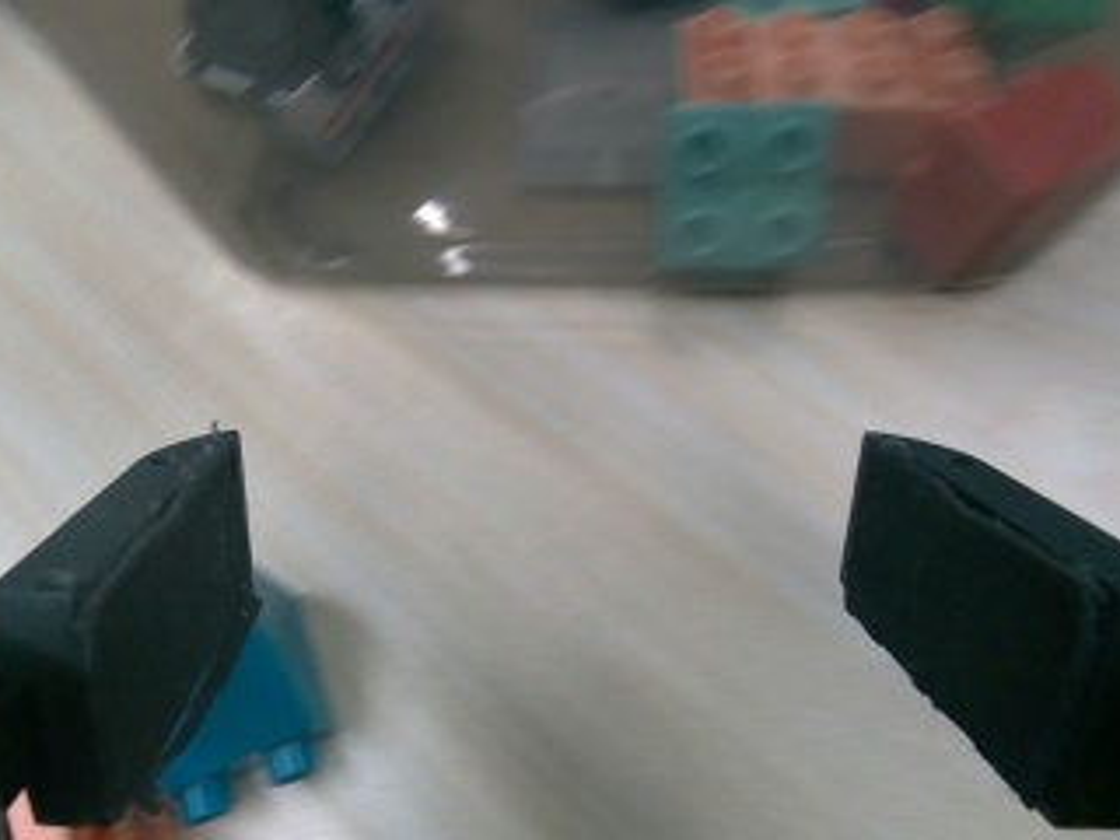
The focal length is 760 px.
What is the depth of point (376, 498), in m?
0.163
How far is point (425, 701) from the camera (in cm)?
14.3
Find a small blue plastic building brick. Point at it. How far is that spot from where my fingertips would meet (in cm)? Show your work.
Where the fingertips would meet: at (541, 464), depth ≈ 11.2 cm
Small blue plastic building brick: at (747, 148), depth ≈ 14.6 cm
Forward = object depth - fingertip depth = 14.6 - 11.2 = 3.4 cm
Right of the fingertips ≈ 4.2 cm
Down from the fingertips ≈ -5.9 cm
Straight-line distance = sqrt(forward^2 + right^2 + down^2) = sqrt(3.4^2 + 4.2^2 + (-5.9)^2) = 8.0 cm
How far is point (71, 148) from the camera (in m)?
0.226
